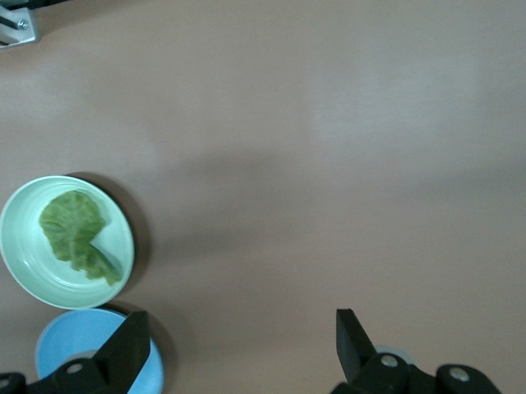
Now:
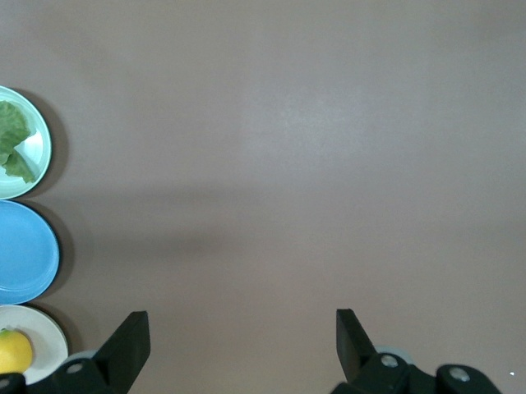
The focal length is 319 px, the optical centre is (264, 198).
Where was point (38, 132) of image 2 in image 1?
[113, 219]
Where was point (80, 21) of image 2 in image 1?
[141, 75]
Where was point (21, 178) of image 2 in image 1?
[104, 280]
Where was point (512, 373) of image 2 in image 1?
out of view
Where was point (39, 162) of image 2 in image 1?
[121, 257]
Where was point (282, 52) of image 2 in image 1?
[414, 62]
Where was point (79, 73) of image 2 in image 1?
[149, 140]
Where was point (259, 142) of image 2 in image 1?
[394, 190]
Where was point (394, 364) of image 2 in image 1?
on the gripper
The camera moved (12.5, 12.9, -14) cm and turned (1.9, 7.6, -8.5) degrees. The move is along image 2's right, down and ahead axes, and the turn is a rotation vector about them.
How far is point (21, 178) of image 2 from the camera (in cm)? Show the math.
In image 1: (104, 280)
Lens distortion: small
Without the rotation = (104, 280) rotated by (-1.9, -7.6, 8.5) degrees = (33, 269)
Shift in y = 269 - 178 = 91 px
Pixels from centre = 269 - 198 = 71 px
Depth = (focal length * move down - pixels from centre * move ahead) / shift = (319 * 12.9 - 71 * (-14)) / 91 = (4115.1 - (-994)) / 91 = 5109.1 / 91 = 56.1 cm
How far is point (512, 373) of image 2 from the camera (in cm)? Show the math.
In image 1: out of view, so can't triangulate
Depth by eye ~ 67.1 cm
